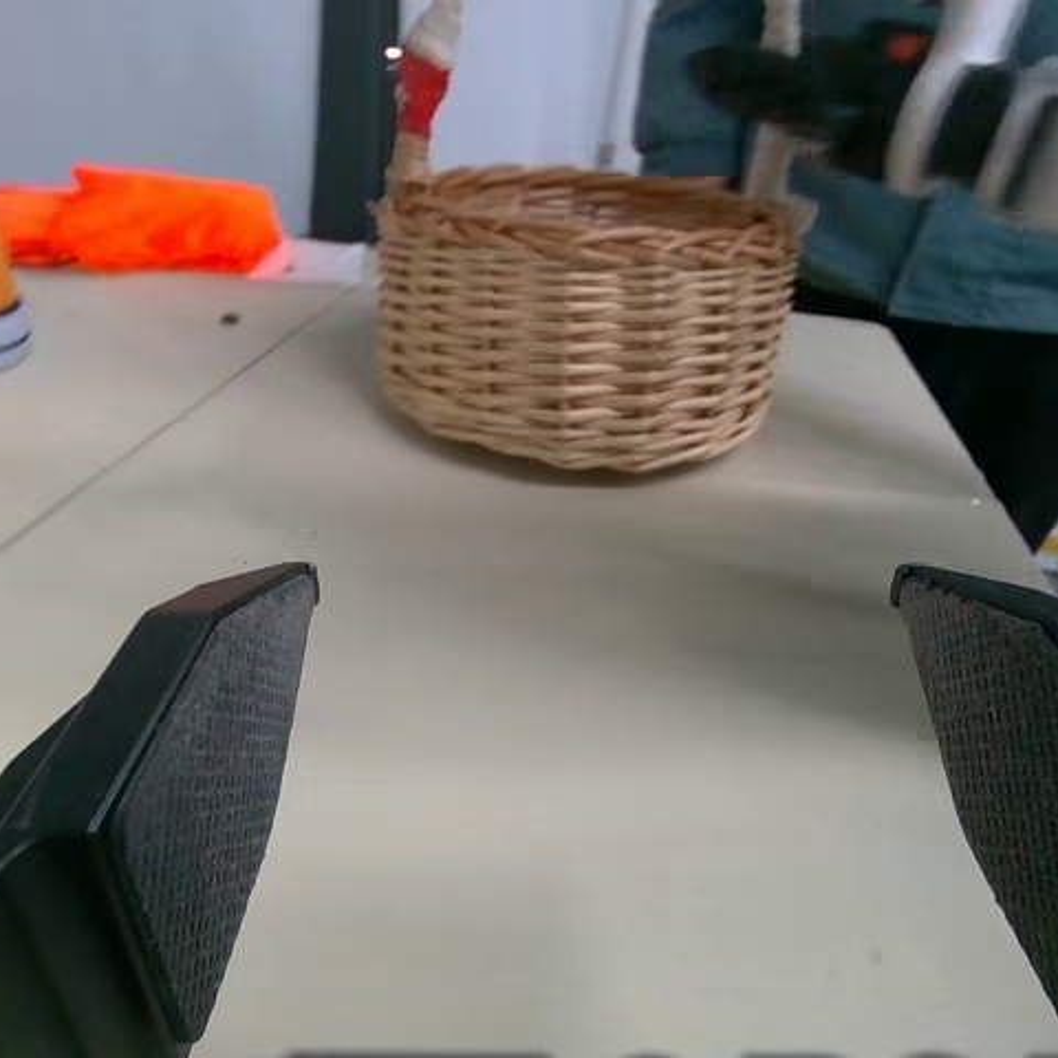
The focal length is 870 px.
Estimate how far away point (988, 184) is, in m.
0.329
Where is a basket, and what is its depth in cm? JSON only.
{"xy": [587, 311], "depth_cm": 33.8}
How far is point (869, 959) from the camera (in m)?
0.188
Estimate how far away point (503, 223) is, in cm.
33.5
